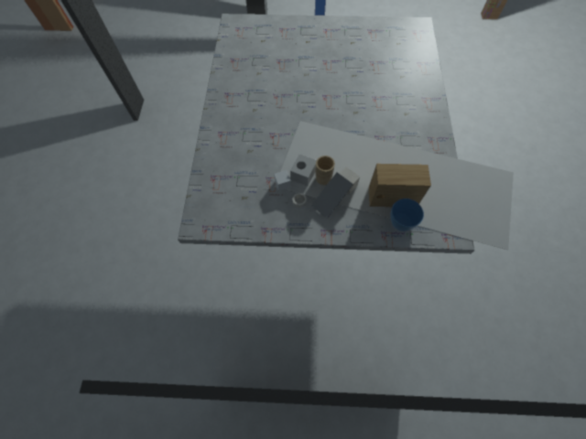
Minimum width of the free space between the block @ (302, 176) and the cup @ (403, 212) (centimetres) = 24 centimeters
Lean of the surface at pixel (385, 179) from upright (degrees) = 88°
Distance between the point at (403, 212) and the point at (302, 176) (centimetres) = 30 centimeters
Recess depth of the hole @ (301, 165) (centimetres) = 4 centimeters
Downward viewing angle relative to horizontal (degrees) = 64°
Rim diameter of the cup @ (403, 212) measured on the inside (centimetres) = 8 centimeters
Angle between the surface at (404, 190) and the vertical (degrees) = 0°
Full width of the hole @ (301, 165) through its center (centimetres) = 3 centimeters
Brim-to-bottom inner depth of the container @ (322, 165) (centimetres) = 8 centimeters
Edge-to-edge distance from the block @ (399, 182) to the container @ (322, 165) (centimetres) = 11 centimeters
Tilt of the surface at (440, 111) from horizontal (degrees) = 0°
